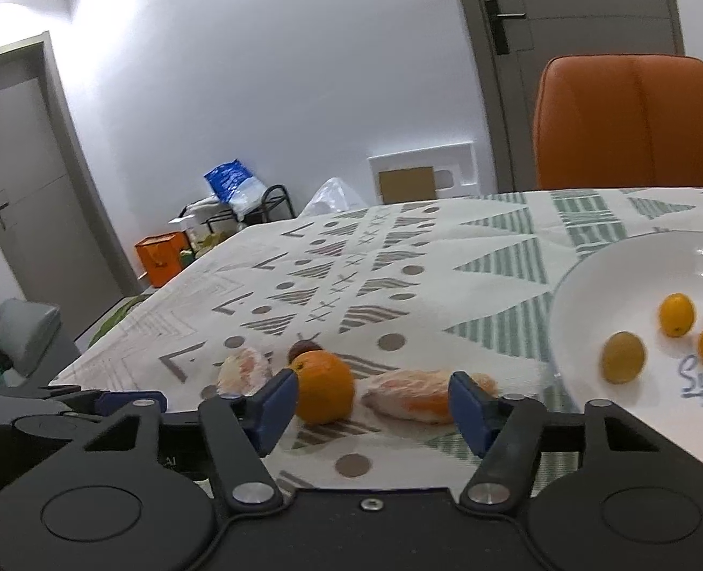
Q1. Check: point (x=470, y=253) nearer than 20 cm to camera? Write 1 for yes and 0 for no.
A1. 0

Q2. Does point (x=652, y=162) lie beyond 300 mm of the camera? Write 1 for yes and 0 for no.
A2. 1

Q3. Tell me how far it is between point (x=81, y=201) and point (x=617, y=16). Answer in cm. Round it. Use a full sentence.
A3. The 3D distance between point (x=81, y=201) and point (x=617, y=16) comes to 315 cm.

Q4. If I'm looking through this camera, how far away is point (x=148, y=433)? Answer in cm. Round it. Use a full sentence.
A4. Seen from the camera, point (x=148, y=433) lies at a depth of 7 cm.

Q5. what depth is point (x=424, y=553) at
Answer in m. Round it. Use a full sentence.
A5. From the viewpoint of this photo, point (x=424, y=553) is 0.04 m away.

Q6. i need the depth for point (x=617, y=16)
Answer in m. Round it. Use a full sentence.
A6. In this image, the depth of point (x=617, y=16) is roughly 1.01 m.

